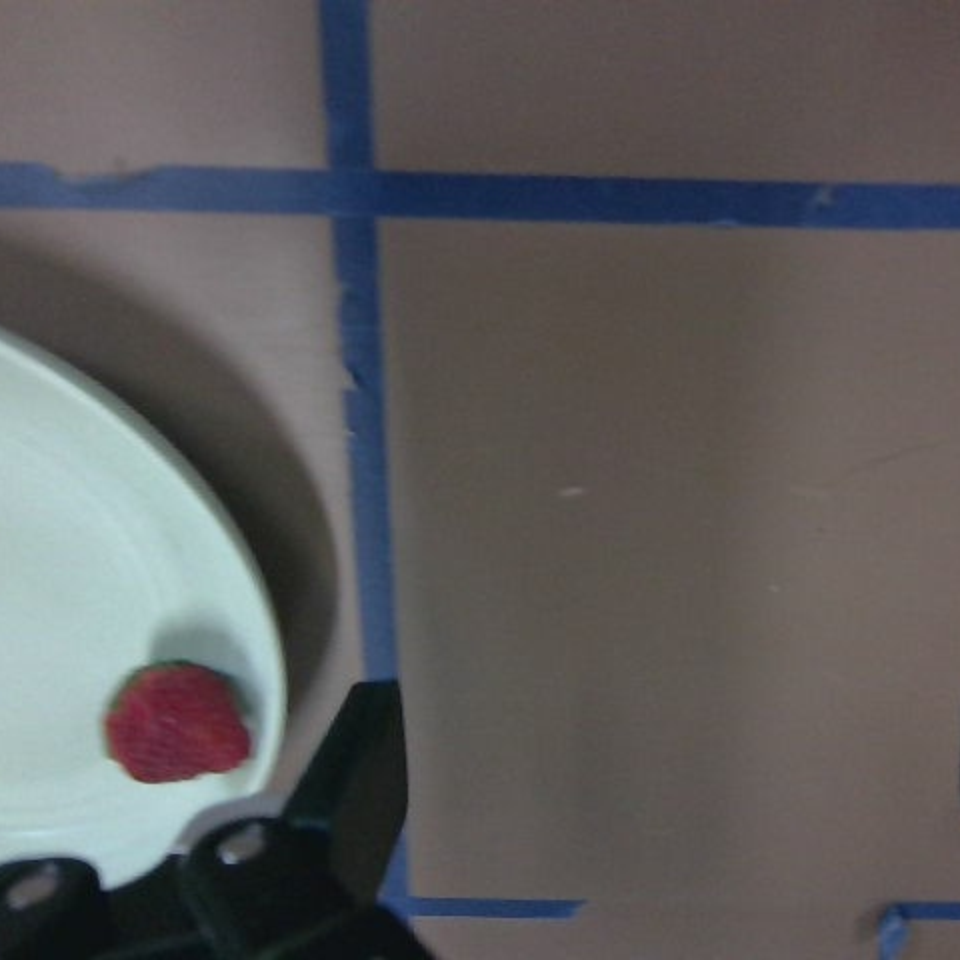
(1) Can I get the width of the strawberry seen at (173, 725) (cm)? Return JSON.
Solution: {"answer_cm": 3.2}
